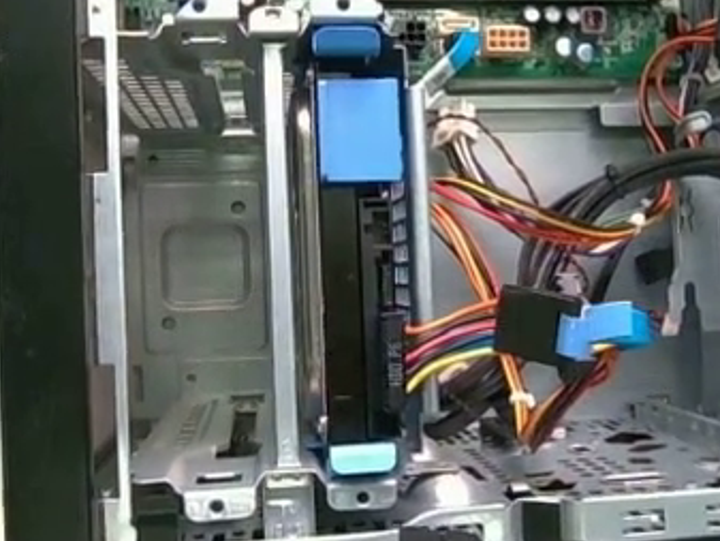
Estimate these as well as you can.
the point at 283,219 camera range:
221 millimeters.
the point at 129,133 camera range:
356 millimeters.
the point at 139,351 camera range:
367 millimeters.
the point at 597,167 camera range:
391 millimeters.
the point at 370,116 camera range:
220 millimeters.
